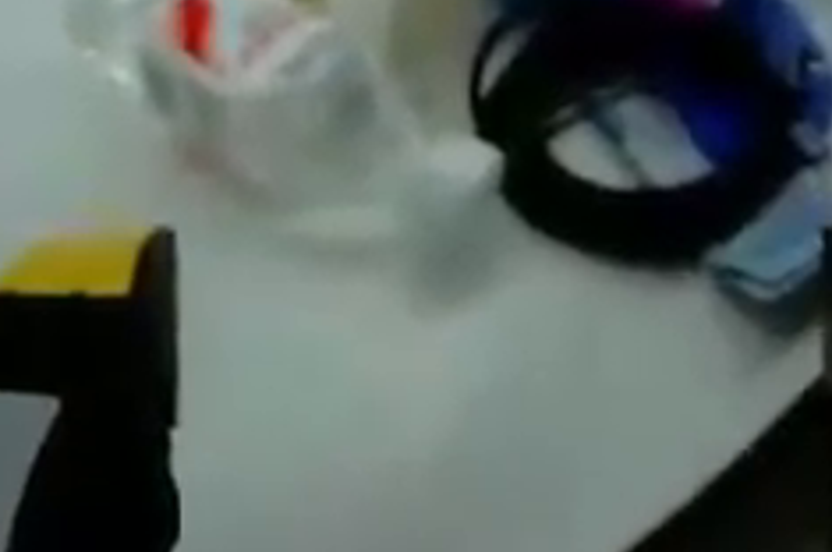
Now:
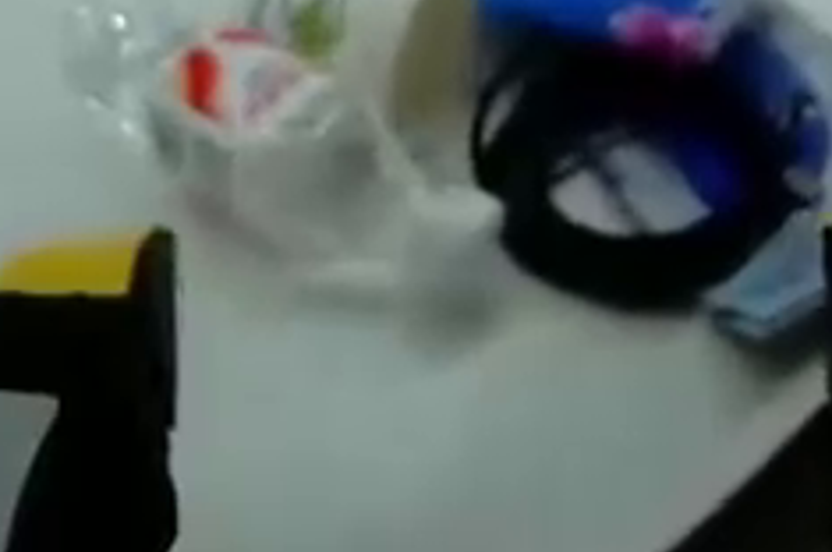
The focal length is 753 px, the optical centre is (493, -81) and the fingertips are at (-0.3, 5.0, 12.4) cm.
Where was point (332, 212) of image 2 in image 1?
[328, 161]
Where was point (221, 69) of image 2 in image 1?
[215, 13]
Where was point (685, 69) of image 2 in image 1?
[690, 17]
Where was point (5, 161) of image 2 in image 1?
out of view
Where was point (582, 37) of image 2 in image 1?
out of view
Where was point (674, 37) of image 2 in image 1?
out of view
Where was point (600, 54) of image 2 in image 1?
[603, 2]
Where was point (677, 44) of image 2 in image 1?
out of view
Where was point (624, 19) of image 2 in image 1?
out of view
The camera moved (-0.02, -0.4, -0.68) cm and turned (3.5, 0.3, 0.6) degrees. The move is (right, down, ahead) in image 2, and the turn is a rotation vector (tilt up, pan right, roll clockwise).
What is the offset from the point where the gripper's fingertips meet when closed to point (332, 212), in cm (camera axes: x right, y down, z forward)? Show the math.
Same point in image 1: (328, 161)
Lens distortion: too large to triangulate
Depth by eye ~ 23.0 cm
Right of the camera ~ -5.3 cm
Down from the camera ~ 9.6 cm
From the fingertips = (right, down, depth) - fingertips = (-5.3, 9.6, 23.0) - (-0.3, 5.0, 12.4) = (-5.0, 4.6, 10.6) cm
Between the fingers? no
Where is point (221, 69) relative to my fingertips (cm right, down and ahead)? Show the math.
Same point in image 1: (215, 13)
Lens distortion: too large to triangulate
Depth by eye ~ 22.9 cm
Right of the camera ~ -8.8 cm
Down from the camera ~ 4.9 cm
From the fingertips = (right, down, depth) - fingertips = (-8.8, 4.9, 22.9) - (-0.3, 5.0, 12.4) = (-8.5, -0.1, 10.5) cm
Between the fingers? no
